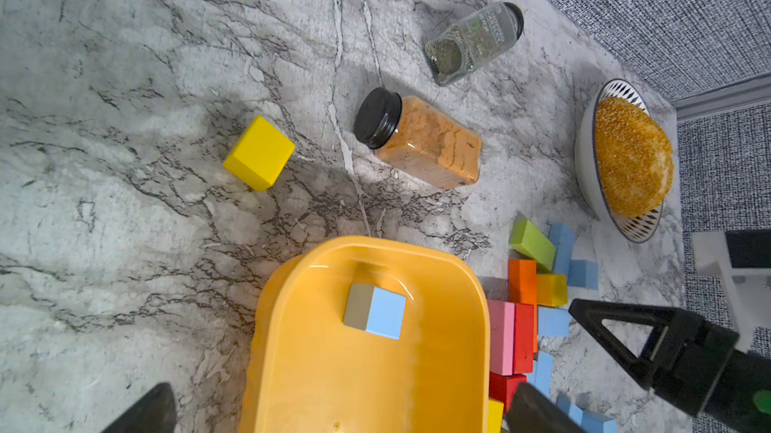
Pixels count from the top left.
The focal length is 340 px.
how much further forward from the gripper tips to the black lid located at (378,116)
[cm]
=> 17.9 centimeters.
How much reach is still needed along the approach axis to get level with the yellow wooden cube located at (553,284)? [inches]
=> 8.3 inches.
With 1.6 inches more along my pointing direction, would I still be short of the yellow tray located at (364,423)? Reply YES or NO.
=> YES.
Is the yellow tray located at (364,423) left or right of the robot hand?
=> Right.
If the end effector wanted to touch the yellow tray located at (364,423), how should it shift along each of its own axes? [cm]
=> 2.1 centimeters to the right, then 15.7 centimeters down, then 9.3 centimeters forward.
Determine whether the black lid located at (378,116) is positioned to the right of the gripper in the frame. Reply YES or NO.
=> YES.
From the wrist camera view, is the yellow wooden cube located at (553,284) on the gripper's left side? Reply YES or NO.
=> NO.
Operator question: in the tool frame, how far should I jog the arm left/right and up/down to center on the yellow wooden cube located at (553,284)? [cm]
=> 22.0 centimeters to the right, then 13.2 centimeters down.
